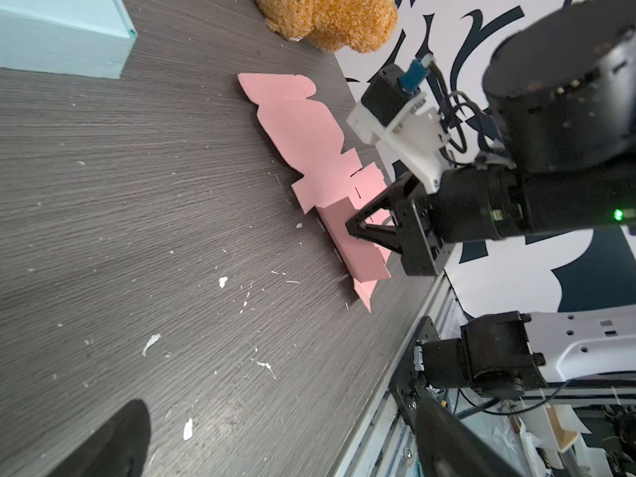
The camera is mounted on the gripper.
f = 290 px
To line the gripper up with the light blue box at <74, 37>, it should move 5.3 inches left and 4.7 inches up.
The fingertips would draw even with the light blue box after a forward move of 6.9 inches.
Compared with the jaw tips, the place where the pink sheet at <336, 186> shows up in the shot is higher.
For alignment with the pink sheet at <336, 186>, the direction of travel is right.
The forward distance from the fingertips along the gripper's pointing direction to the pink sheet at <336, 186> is 14.5 inches.
